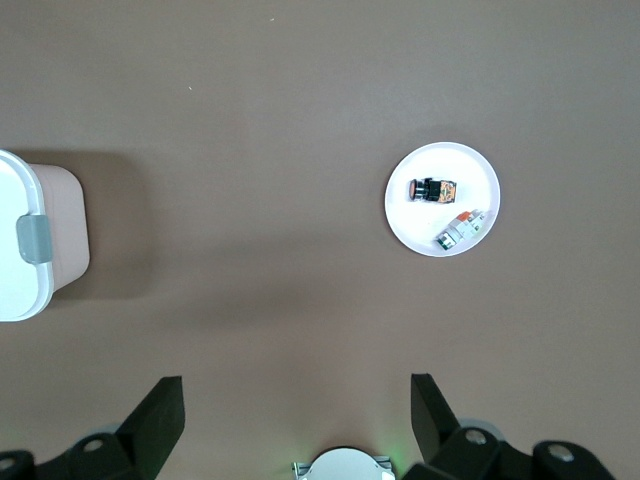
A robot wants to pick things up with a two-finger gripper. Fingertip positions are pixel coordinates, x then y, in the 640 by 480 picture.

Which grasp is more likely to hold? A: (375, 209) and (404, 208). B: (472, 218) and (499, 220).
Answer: A

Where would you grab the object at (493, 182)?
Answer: [[420, 263], [423, 231]]

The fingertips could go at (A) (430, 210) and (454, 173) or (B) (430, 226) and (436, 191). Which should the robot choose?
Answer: A

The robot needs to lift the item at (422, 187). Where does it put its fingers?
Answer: [[428, 206], [433, 171]]

